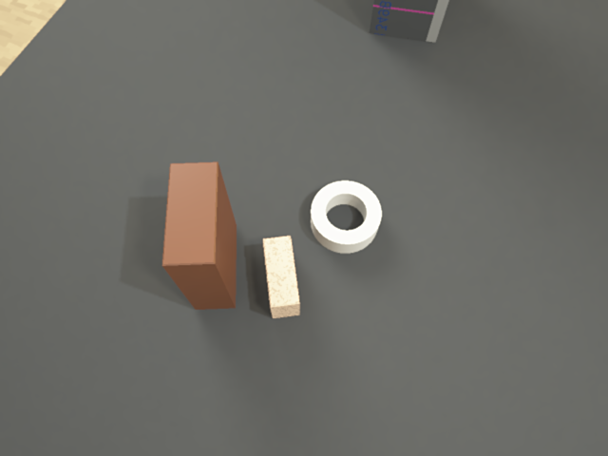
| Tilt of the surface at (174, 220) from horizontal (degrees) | 0 |
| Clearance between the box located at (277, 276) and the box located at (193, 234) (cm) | 2.3 |
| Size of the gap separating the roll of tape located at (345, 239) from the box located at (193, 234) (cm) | 5.9 |
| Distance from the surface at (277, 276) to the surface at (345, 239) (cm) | 6.1 |
